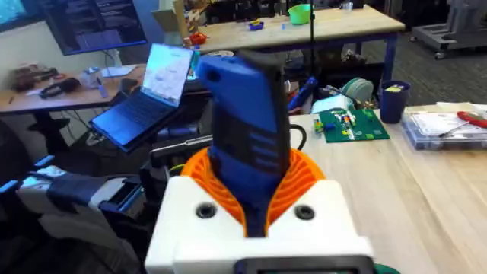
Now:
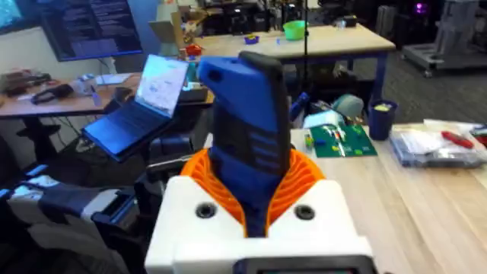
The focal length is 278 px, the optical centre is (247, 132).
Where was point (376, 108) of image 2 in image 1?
[387, 89]
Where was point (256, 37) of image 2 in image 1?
[261, 23]
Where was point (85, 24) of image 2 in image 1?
[88, 16]
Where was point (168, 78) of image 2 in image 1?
[173, 68]
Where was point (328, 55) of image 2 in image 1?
[335, 38]
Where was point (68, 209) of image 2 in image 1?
[75, 199]
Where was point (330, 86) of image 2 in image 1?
[338, 70]
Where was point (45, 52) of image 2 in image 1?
[50, 47]
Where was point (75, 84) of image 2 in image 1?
[81, 77]
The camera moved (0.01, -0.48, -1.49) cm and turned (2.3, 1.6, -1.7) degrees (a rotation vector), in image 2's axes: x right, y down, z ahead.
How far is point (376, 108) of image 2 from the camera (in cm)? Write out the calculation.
Match in image 1: (387, 89)
Lens distortion: small
Without the rotation = (387, 89) rotated by (-2.3, -1.6, 1.7) degrees = (378, 105)
Shift in y = 105 - 108 = -3 px, too small to triangulate
Depth ~ 77.5 cm
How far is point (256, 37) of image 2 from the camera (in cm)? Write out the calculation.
Match in image 1: (261, 23)
Lens distortion: small
Without the rotation = (261, 23) rotated by (-2.3, -1.6, 1.7) degrees = (256, 36)
Shift in y = 36 - 37 = -1 px, too small to triangulate
Depth ~ 248.4 cm
